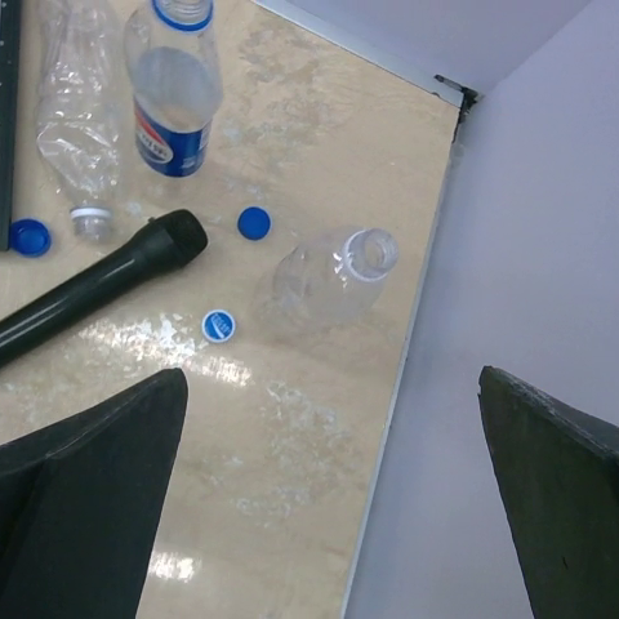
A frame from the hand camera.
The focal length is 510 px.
### Would a depth camera at this viewpoint give the cap at (253,222) a greater depth reading than the bottle at (173,67)?
yes

### In a nearest-first ordering of the bottle at (173,67) and the cap at (253,222) by distance from the camera, would placing the cap at (253,222) first be wrong or correct?
wrong

